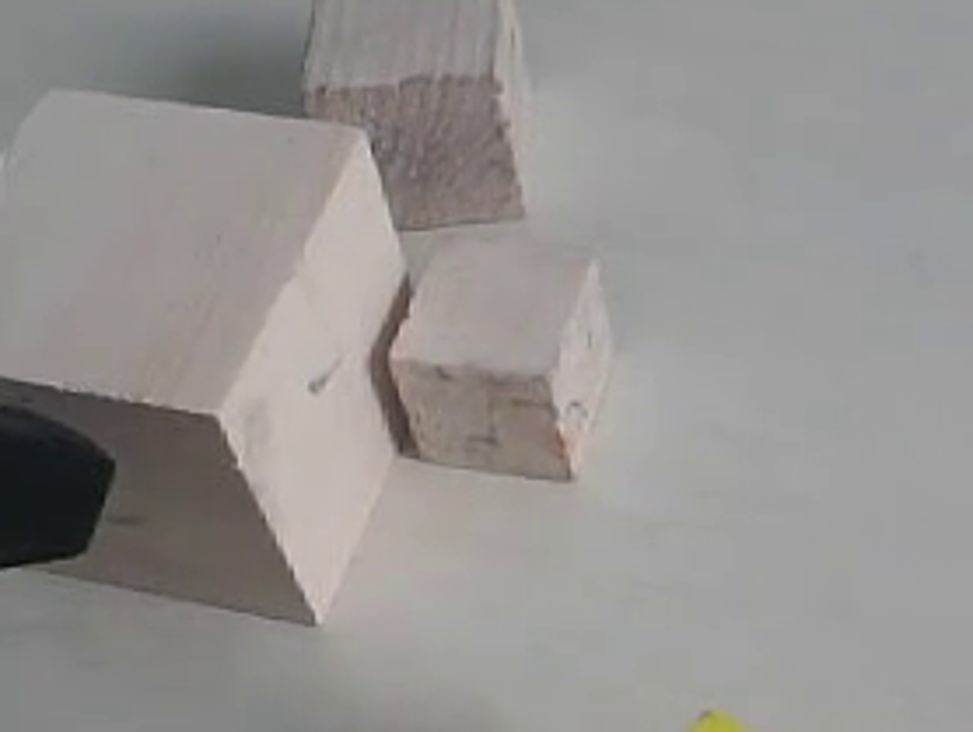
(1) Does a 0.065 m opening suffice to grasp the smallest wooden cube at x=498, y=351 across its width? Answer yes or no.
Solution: Yes.
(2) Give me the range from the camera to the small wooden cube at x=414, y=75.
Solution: 0.419 m.
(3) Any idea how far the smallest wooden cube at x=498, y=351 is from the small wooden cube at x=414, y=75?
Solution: 0.083 m.
